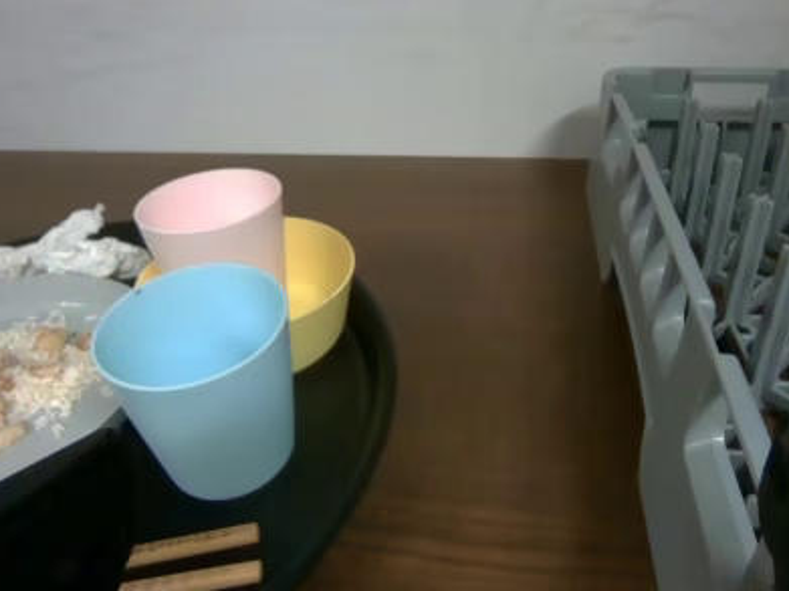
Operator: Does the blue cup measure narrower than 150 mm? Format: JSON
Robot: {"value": true}
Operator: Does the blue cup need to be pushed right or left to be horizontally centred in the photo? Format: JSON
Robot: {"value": "right"}
